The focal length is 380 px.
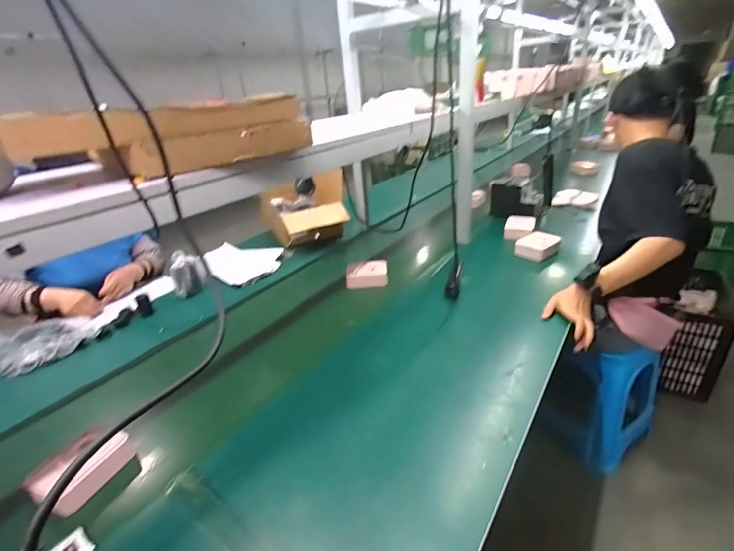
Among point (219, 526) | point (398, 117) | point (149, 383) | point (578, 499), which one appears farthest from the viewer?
point (578, 499)

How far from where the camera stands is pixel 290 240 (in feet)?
4.76

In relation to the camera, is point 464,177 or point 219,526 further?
point 464,177

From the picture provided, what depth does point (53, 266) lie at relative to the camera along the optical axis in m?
1.15

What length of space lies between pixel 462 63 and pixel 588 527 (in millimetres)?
1440

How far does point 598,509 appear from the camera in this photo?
1.20 metres

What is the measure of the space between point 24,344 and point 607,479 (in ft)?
5.66

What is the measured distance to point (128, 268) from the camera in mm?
1269

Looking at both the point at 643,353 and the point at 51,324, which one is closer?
the point at 51,324

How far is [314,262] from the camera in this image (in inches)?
52.62

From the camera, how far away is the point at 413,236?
1.54 meters

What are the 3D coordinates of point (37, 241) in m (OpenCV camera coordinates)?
(-0.367, -0.037, 0.424)

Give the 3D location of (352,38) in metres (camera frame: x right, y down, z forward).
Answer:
(-0.048, -0.807, 1.295)

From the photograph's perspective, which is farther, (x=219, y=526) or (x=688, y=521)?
(x=688, y=521)

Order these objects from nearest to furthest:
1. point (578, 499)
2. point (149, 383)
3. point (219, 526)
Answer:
point (219, 526)
point (149, 383)
point (578, 499)

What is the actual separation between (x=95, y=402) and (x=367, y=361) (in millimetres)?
624

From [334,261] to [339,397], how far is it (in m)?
0.63

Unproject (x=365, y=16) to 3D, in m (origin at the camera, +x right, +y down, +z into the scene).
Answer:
(-0.004, -0.859, 1.264)

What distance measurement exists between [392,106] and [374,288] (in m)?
0.52

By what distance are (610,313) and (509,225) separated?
44.0cm

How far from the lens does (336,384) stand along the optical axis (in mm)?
841

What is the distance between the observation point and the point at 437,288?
1115 millimetres

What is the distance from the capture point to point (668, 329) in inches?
42.85
